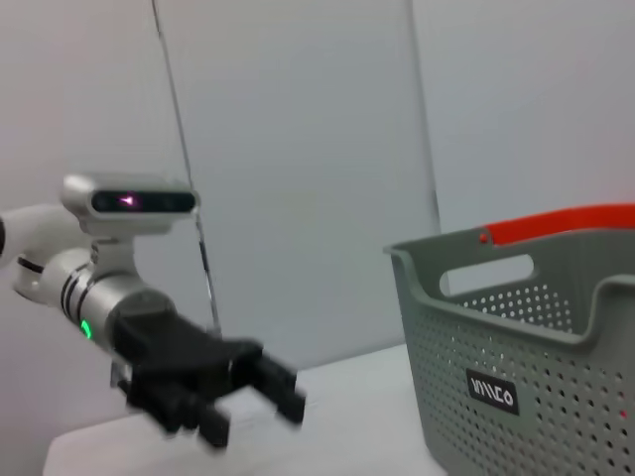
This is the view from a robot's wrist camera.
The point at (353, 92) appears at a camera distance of 0.883 meters.
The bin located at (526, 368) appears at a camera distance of 0.377 meters.
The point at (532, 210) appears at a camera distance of 0.744 meters.
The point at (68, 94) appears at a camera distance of 0.778 meters.
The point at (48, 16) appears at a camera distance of 0.767 meters.
